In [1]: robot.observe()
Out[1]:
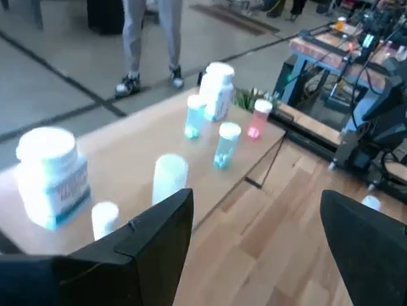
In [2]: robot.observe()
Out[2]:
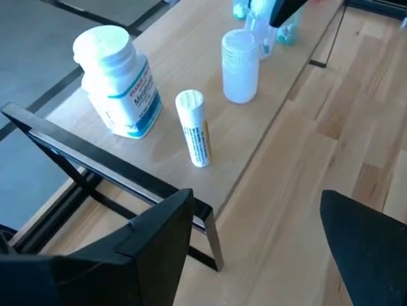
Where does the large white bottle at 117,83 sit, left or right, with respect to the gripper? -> left
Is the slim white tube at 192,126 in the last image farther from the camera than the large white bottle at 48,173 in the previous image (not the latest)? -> no
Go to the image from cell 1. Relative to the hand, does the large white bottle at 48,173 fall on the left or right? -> left
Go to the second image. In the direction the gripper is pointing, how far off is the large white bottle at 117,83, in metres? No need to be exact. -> 0.10 m
